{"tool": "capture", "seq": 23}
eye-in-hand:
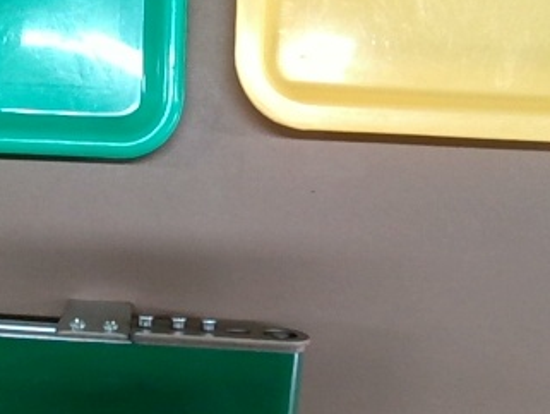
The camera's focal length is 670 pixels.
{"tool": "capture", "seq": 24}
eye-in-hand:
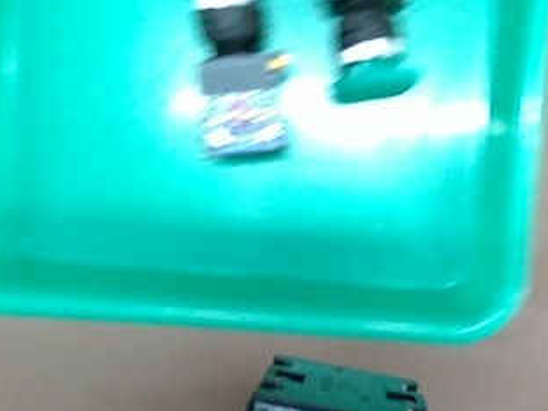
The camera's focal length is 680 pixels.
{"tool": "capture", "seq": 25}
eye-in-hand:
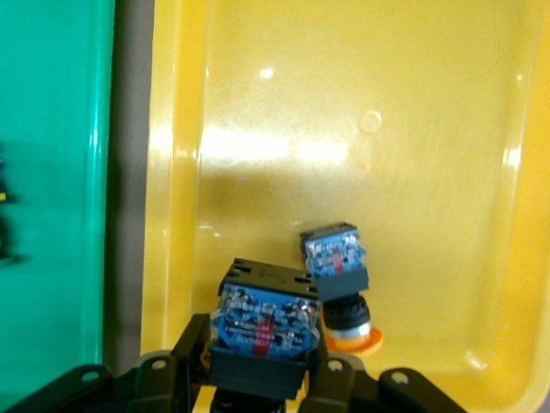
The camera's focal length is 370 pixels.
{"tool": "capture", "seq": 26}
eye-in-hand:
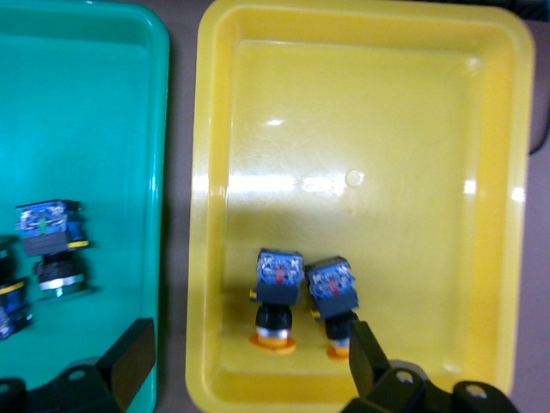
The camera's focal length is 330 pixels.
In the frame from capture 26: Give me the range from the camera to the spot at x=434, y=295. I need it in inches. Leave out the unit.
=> 11.5
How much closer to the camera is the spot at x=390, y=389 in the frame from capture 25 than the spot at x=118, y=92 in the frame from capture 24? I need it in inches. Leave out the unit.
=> 8.4
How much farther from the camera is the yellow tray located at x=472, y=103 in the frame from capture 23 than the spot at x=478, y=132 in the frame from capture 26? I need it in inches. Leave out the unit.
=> 2.9
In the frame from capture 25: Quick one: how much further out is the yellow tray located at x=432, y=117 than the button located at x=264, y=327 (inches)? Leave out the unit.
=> 4.3
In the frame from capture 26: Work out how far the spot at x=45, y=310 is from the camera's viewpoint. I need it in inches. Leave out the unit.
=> 10.9
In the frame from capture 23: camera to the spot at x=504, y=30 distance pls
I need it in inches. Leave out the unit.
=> 14.8
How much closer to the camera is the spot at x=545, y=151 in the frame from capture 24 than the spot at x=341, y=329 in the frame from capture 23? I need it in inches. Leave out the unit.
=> 2.8
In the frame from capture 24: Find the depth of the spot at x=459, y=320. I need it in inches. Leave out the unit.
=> 11.5
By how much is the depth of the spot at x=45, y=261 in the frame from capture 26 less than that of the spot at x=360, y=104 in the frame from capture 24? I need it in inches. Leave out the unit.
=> 2.3
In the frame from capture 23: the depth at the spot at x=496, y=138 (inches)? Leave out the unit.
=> 14.0
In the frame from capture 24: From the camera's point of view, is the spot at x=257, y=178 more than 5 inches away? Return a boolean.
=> True
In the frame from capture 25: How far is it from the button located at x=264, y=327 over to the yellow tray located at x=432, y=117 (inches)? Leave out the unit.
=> 7.3
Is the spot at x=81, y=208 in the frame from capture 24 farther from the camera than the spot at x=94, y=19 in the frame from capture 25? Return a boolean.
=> True
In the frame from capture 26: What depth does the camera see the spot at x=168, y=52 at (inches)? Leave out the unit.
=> 10.1
